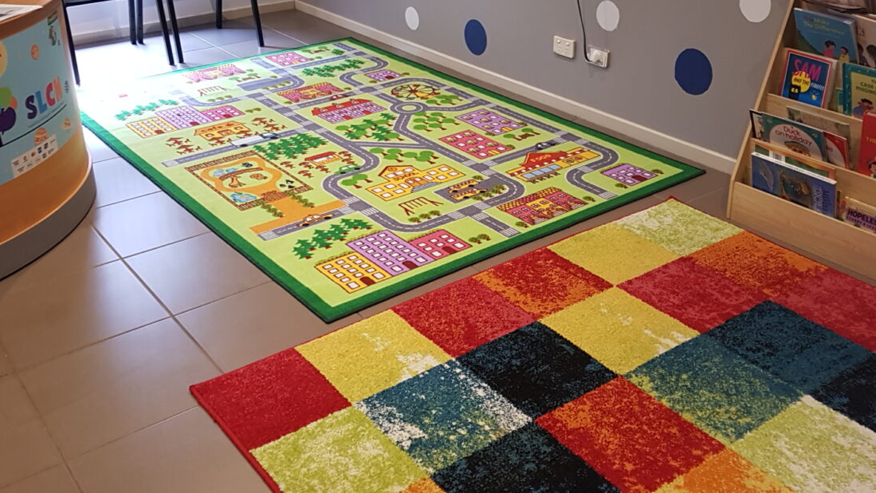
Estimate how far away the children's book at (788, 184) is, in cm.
304.3
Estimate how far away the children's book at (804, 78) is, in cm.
301.8
